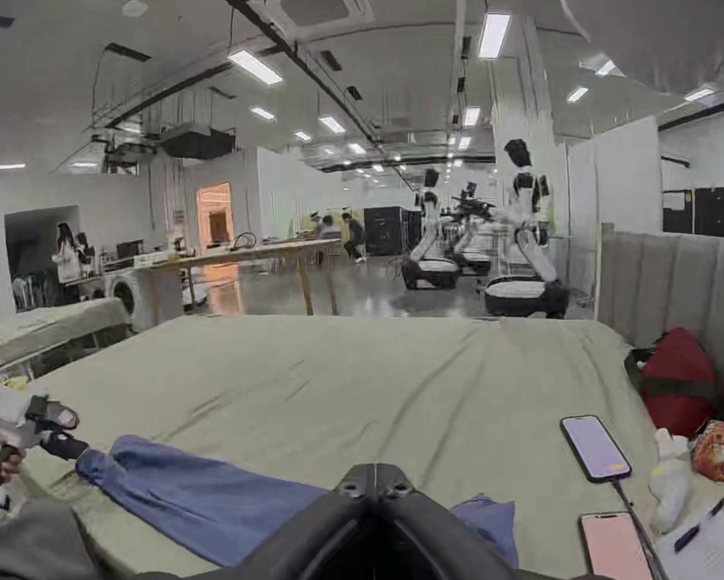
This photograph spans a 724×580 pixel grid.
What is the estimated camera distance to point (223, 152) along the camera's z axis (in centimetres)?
706.0

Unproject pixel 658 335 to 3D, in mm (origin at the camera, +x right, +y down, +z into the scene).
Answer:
(753, 88, 586)

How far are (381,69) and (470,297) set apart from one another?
6686mm

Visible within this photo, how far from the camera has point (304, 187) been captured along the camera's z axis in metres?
8.666

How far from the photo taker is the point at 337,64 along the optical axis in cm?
683.3

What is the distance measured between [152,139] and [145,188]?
136.0cm

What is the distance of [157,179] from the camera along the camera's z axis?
6.911 m

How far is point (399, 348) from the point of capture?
0.915 metres

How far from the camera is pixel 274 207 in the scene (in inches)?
305.86

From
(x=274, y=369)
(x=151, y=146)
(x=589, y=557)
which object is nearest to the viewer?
(x=589, y=557)

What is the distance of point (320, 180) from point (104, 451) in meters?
9.149

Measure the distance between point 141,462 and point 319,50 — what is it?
322.49 inches

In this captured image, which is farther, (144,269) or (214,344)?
(144,269)

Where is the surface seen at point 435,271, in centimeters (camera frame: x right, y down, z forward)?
(89.8, -23.6, 389.0)

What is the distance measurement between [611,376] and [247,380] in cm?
89.7

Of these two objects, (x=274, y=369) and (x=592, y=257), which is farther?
(x=592, y=257)

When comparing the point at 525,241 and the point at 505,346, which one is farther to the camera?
the point at 525,241

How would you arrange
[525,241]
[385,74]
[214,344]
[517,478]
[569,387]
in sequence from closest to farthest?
[517,478] → [569,387] → [214,344] → [525,241] → [385,74]

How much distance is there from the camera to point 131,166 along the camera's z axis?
21.390ft

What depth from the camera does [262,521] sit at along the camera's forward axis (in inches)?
12.70

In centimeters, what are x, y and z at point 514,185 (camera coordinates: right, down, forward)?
(117.8, -84.8, 228.4)

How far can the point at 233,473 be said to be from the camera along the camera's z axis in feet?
1.349

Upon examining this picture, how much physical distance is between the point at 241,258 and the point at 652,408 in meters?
2.367
